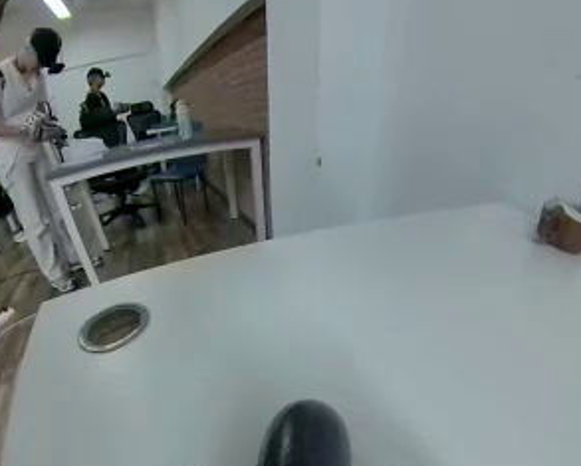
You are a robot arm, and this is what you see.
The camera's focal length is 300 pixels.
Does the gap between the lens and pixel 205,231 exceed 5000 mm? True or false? False
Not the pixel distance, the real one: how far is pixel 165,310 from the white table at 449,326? Approximately 269 mm
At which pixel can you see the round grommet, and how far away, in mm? 114,326, 250 mm
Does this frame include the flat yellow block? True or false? False
